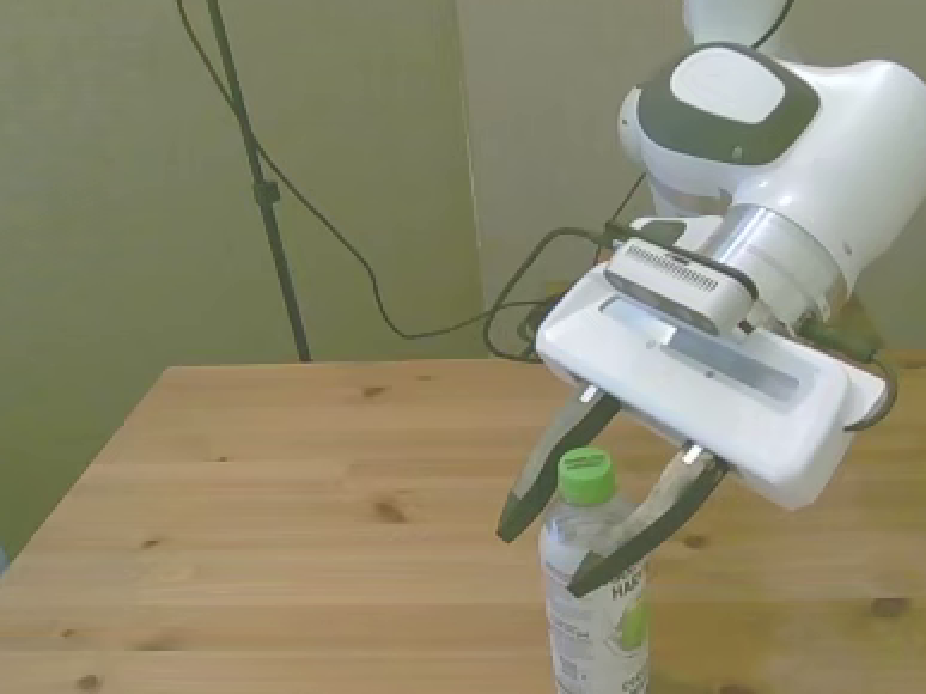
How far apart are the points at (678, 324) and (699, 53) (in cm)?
16.2
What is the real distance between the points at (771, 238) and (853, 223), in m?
0.049
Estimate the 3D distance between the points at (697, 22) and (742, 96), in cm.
20.5
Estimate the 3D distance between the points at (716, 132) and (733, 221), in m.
0.052
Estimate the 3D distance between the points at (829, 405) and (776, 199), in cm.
12.6
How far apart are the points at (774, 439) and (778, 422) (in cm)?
1.0
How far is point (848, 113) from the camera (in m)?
0.520
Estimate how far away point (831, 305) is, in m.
0.515
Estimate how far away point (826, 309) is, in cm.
51.4
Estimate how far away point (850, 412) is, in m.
0.468
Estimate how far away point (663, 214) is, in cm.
60.5
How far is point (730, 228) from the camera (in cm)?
51.2
